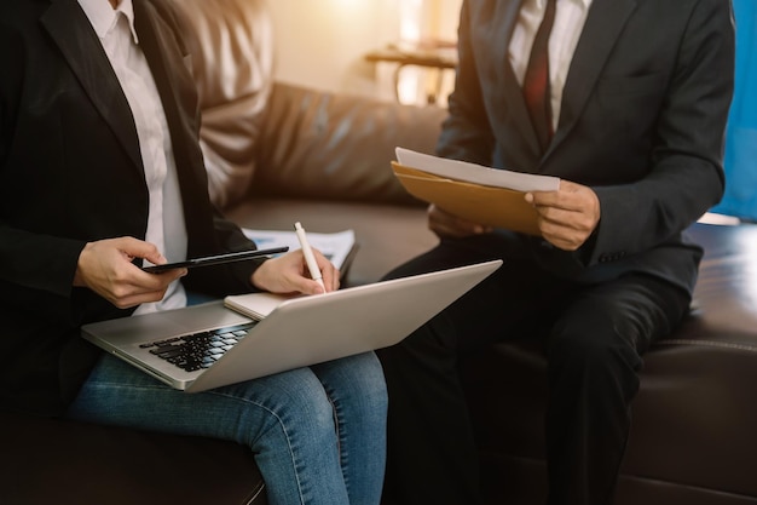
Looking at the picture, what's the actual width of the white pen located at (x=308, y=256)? 0.01 m
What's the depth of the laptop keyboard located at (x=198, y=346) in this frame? 1.42 m
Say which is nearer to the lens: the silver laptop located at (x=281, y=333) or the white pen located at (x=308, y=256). the silver laptop
